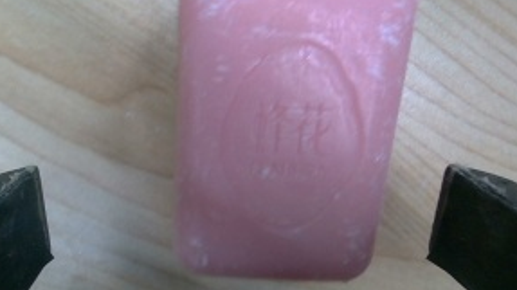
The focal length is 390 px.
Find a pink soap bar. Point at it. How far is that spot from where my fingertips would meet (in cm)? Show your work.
Where the fingertips would meet: pixel (248, 190), depth ≈ 11.2 cm
Pink soap bar: pixel (296, 26), depth ≈ 8.2 cm
Forward = object depth − fingertip depth = 8.2 − 11.2 = -3.0 cm
Right of the fingertips ≈ 0.8 cm
Down from the fingertips ≈ -3.6 cm
Straight-line distance = √(forward² + right² + down²) = √((-3.0)² + 0.8² + (-3.6)²) = 4.8 cm
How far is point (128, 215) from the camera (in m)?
0.122
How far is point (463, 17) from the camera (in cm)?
11.0
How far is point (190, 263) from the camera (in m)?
0.096
